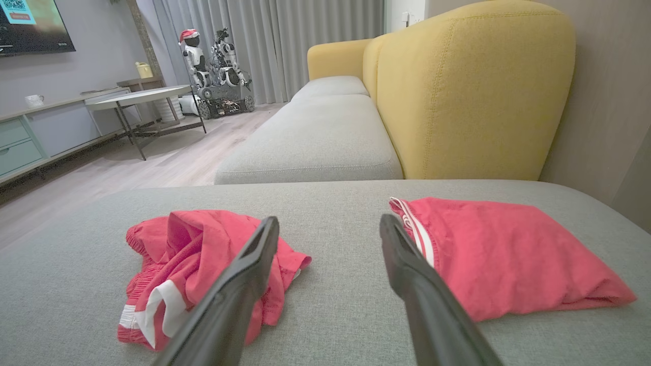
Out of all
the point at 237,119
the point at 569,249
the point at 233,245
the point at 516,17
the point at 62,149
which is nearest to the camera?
the point at 233,245

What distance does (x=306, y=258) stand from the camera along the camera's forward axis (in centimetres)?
30.3

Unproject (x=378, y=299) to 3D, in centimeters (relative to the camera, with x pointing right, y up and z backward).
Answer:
(5.6, -10.2, -26.6)

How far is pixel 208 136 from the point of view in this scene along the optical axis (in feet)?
8.09

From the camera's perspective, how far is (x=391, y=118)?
3.095 feet

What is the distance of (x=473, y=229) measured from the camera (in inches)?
11.71

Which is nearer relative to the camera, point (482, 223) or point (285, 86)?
point (482, 223)

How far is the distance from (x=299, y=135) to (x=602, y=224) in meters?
0.75

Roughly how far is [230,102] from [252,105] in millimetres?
282

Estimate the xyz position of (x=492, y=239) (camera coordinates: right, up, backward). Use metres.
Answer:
(0.189, -0.041, -0.281)

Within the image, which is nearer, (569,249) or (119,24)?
(569,249)

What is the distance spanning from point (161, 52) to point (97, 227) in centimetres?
409.1

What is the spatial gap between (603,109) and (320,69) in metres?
2.78

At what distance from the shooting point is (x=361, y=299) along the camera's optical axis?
0.27 meters

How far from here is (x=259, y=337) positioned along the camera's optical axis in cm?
24.6

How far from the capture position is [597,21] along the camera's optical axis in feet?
1.43

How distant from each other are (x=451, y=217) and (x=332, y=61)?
2.87 meters

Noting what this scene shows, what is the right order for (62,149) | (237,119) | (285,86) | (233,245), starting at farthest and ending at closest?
(285,86) > (237,119) > (62,149) > (233,245)

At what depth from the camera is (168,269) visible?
24.7 cm

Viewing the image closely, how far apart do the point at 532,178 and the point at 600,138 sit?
6.24 inches

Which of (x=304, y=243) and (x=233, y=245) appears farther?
(x=304, y=243)

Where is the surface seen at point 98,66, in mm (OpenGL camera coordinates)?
(-2391, 1438, -2517)

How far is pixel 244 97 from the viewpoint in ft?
11.04
